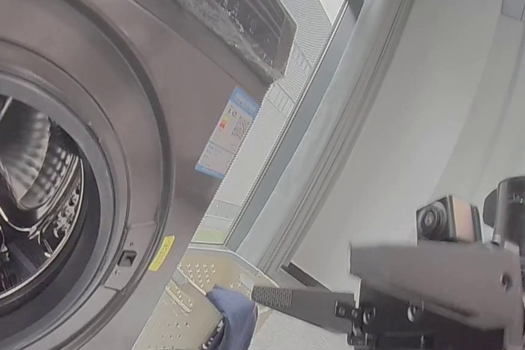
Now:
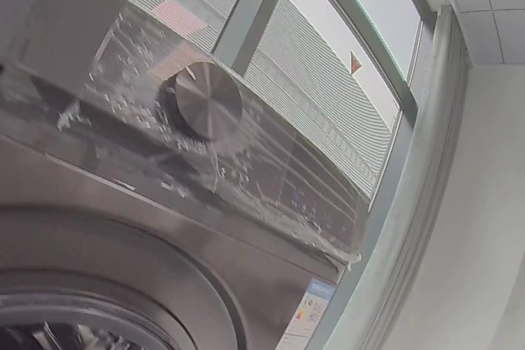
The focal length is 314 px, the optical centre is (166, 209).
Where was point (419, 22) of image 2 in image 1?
out of view
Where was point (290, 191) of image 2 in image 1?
out of view
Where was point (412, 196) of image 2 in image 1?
[348, 83]
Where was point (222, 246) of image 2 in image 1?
[142, 22]
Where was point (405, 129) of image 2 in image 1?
[348, 19]
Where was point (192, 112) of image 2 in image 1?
out of view
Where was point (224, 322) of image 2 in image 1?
[147, 111]
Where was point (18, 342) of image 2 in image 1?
out of view
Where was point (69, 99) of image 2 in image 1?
out of view
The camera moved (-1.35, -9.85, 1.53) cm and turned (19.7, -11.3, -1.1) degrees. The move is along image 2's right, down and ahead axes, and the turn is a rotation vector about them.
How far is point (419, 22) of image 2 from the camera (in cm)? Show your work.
Same point in image 1: out of view, so can't triangulate
Depth by eye ≈ 172.7 cm
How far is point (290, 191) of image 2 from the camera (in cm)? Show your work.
Same point in image 1: out of view, so can't triangulate
Depth by eye ≈ 27.8 cm
